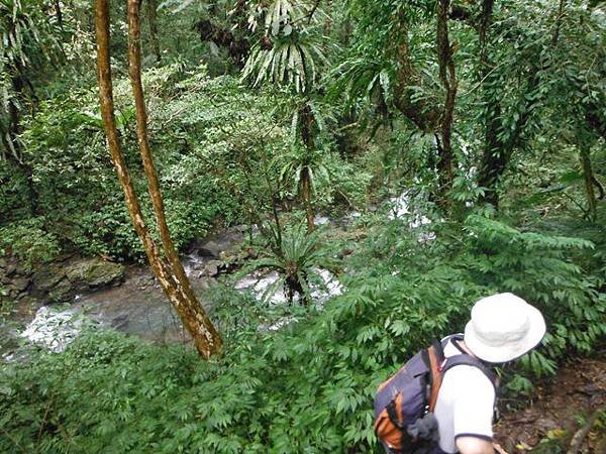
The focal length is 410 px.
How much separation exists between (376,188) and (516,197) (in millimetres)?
7226

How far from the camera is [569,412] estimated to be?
103 inches

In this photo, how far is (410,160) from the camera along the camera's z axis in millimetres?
4520

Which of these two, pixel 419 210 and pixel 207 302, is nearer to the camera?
pixel 419 210

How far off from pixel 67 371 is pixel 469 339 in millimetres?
3733

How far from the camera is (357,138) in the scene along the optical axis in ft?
41.2

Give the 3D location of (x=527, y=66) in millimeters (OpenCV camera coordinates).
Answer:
(1812, -1299, 3303)

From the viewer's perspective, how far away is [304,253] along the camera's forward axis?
18.2 ft

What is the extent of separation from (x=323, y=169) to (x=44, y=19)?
661 cm

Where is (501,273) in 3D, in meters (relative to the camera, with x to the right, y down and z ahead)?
(1.47, 0.35, 3.03)

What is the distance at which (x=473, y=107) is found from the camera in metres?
3.94

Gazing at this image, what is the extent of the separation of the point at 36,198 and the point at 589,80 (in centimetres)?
1093

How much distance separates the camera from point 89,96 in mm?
7770

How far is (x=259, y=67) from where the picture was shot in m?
6.86

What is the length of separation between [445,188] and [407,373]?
294 centimetres

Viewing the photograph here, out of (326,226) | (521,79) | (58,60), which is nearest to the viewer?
(521,79)

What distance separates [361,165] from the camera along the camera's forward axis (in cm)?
1188

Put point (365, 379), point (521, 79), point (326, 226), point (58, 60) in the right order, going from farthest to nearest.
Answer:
point (58, 60) → point (326, 226) → point (521, 79) → point (365, 379)

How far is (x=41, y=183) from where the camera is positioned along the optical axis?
9.84 metres

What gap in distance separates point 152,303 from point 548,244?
7.29 metres

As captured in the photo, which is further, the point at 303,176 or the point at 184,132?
the point at 184,132

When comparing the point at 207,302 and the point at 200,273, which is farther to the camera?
the point at 200,273

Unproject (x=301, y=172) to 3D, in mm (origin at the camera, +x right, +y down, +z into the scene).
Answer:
(-25, -915, 6809)
